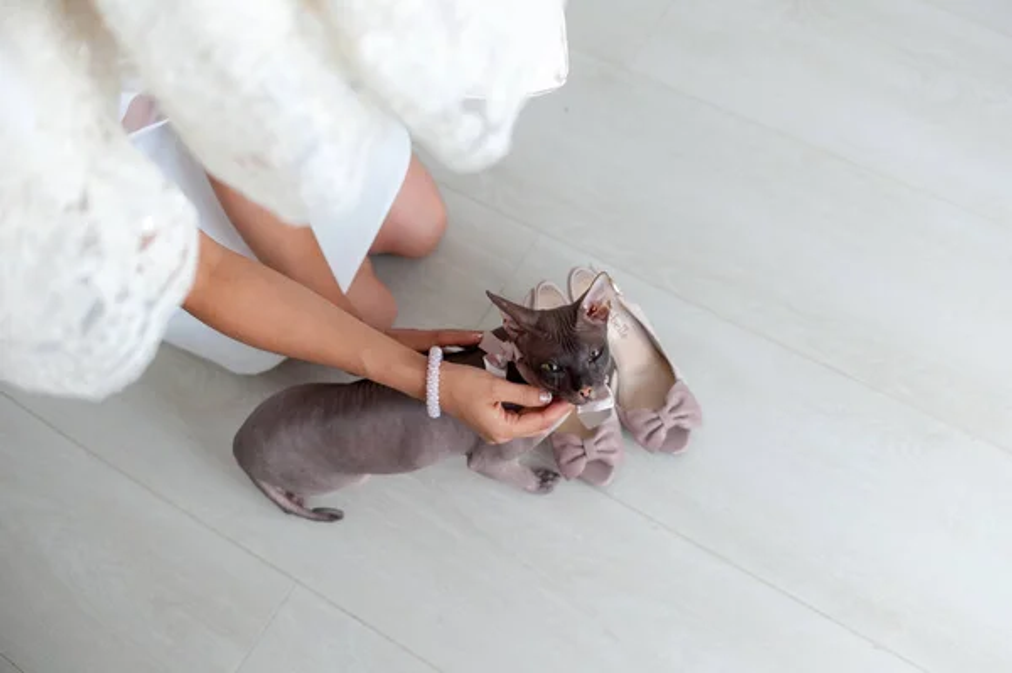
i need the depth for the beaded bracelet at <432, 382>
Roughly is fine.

Approximately 43 inches.

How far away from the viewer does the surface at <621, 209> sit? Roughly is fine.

Looks like 58 inches.

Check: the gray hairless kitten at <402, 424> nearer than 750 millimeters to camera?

no

